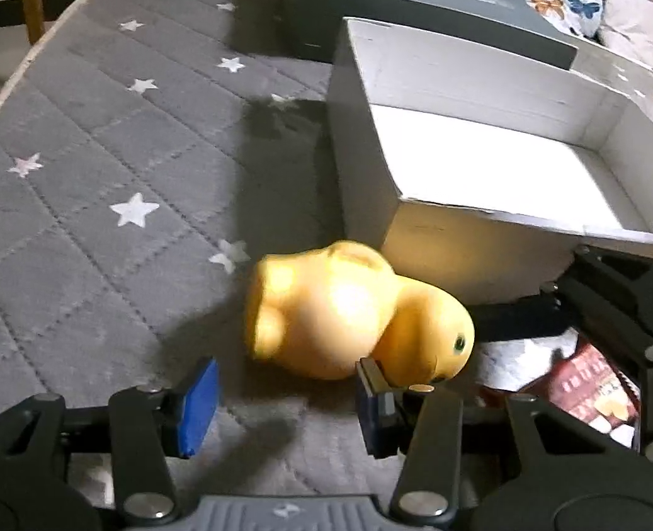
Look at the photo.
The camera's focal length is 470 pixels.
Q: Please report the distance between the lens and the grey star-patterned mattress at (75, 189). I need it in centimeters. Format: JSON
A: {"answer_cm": 23.8}
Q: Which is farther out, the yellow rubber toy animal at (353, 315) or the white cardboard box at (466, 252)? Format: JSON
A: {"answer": "white cardboard box"}
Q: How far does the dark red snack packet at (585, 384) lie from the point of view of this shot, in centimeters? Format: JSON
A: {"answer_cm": 18.8}
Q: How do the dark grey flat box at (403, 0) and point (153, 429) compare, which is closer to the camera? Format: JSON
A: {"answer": "point (153, 429)"}
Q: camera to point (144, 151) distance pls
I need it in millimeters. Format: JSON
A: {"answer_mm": 268}
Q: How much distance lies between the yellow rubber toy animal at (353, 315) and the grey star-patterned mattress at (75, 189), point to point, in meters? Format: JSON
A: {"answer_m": 0.177}
